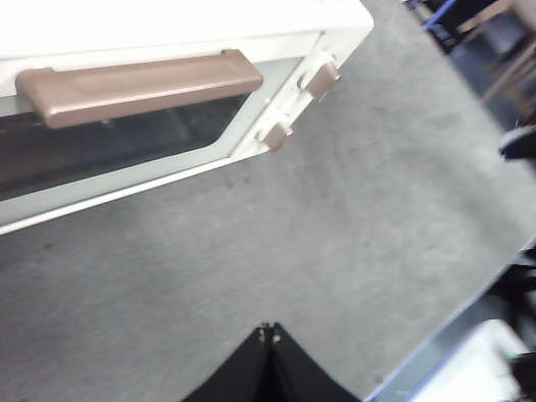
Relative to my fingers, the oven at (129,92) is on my left.
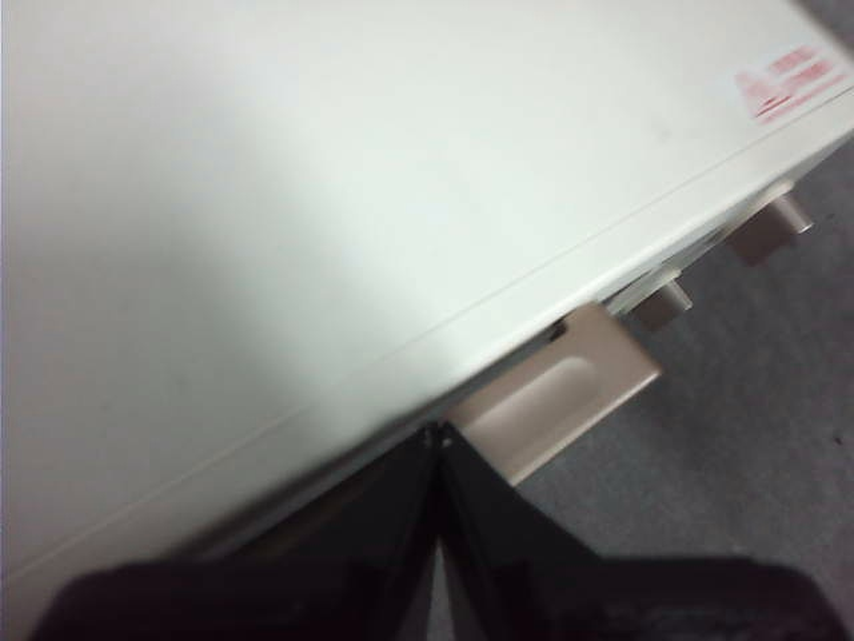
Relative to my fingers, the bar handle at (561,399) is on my right.
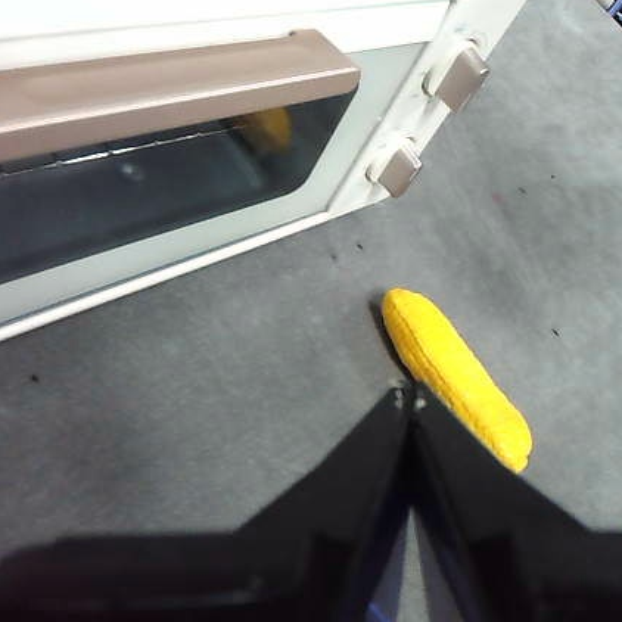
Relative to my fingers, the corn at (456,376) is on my right.
